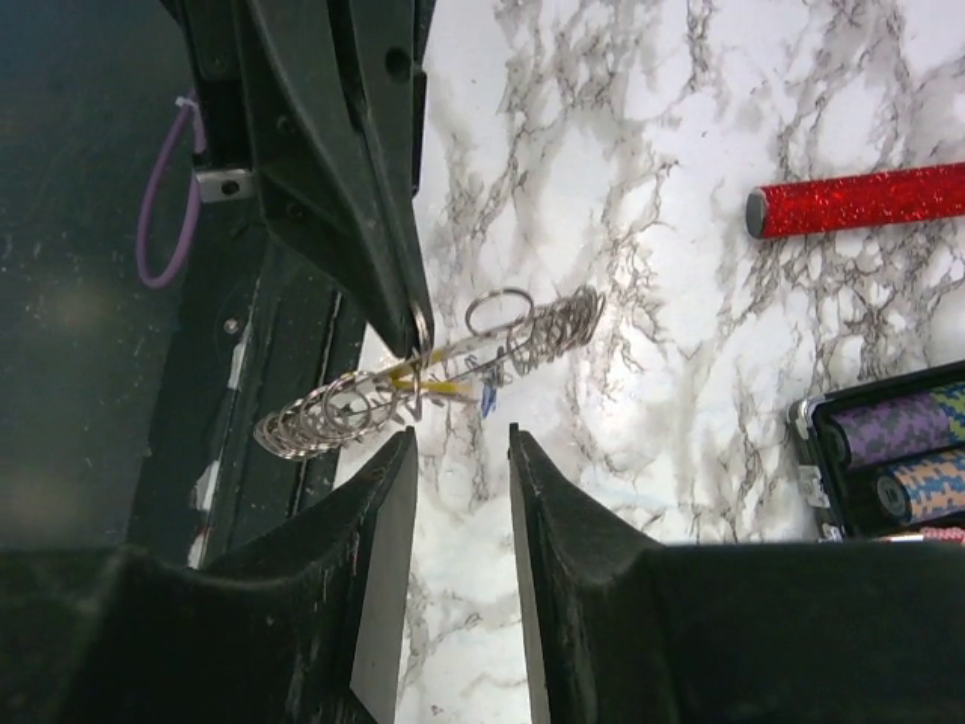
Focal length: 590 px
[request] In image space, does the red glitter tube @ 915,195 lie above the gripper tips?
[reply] Yes
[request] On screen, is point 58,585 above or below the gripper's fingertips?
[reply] Below
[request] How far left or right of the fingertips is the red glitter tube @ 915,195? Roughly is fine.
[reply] 32 centimetres to the right
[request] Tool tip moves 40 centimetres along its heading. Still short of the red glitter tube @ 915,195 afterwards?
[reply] No
